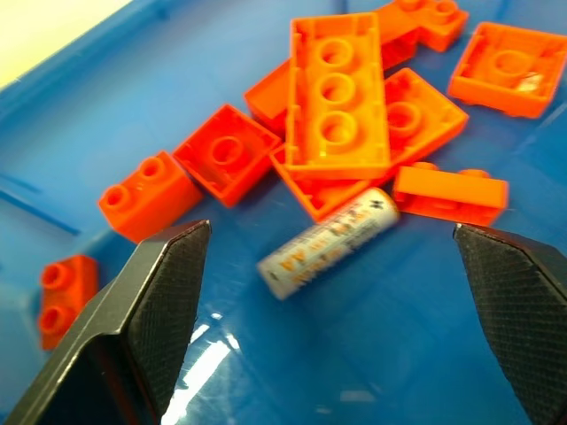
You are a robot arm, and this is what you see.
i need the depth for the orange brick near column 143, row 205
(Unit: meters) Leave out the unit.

0.126

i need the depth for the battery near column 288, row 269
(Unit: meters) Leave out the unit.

0.118

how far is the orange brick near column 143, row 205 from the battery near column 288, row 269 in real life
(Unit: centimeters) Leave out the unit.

5.7

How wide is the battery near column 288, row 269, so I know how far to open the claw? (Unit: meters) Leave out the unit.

0.014

